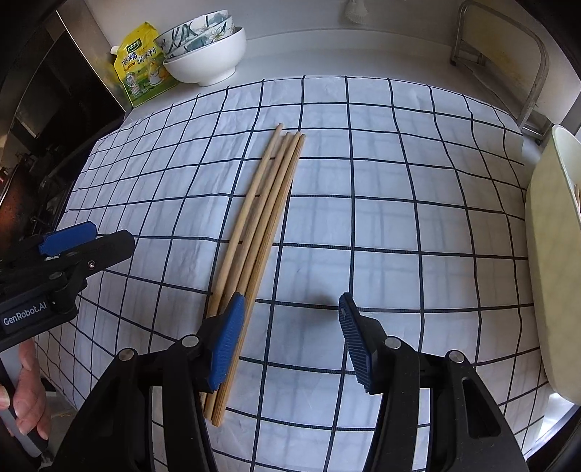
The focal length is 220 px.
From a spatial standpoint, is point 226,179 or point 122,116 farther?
point 122,116

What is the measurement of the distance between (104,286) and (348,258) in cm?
22.9

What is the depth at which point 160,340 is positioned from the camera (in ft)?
0.438

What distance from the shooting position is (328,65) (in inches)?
10.16

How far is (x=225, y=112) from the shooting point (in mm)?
221

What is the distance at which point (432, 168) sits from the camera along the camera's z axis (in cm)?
15.5

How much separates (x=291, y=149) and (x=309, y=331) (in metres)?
0.140

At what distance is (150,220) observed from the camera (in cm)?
18.2

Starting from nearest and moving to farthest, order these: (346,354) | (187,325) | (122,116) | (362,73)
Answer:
(346,354) → (187,325) → (362,73) → (122,116)

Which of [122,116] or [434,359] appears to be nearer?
[434,359]

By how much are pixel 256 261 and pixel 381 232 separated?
0.085 meters

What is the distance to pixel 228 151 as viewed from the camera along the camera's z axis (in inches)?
7.79

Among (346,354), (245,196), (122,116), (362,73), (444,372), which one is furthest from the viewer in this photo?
(122,116)

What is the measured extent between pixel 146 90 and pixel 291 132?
38.0 centimetres

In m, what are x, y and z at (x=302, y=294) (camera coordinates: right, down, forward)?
(0.007, 0.036, 0.134)

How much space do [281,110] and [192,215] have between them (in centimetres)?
13.9

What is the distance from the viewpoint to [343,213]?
5.97 inches

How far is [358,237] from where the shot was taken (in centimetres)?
14.3

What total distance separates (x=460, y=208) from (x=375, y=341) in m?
0.133

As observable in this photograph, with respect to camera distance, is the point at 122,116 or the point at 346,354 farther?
the point at 122,116

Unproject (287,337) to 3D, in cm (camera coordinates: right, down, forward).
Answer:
(-0.2, 6.0, 12.5)

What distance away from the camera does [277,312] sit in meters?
0.132

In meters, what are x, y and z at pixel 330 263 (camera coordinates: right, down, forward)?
(0.025, 0.017, 0.139)
